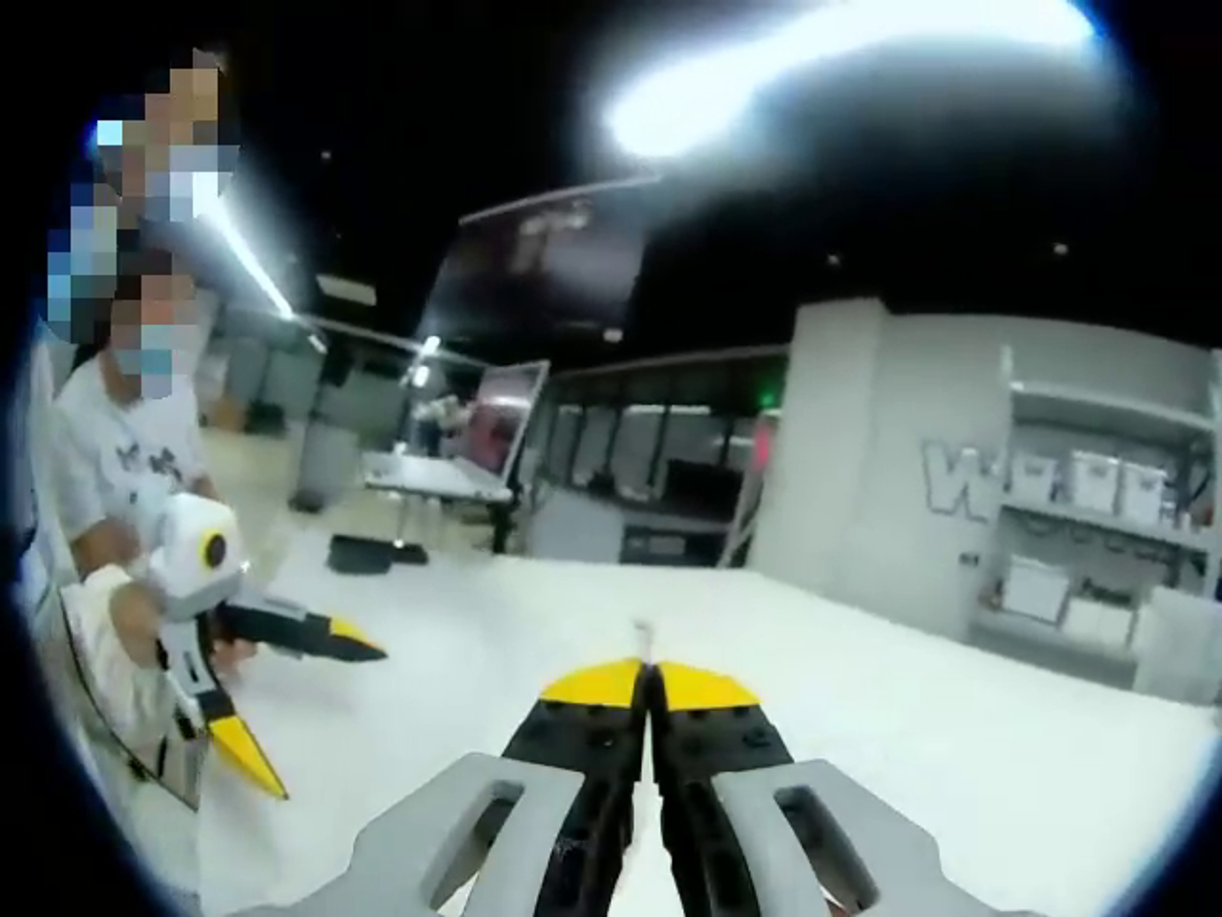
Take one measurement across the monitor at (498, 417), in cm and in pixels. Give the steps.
True size ≈ 21.7 cm
Edge pixels: (481, 466), (518, 365)
Size in pixels = √((518 - 481)² + (466 - 365)²) = 108 px
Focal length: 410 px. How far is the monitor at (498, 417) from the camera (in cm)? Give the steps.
Distance = focal length · true size / size in pixels = 410 · 21.7 / 108 = 82.4 cm
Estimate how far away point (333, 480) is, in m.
2.724
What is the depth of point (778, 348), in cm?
336.4
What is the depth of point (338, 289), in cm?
306.0
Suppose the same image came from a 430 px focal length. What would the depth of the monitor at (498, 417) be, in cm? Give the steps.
Distance = focal length · true size / size in pixels = 430 · 21.7 / 108 = 86.4 cm
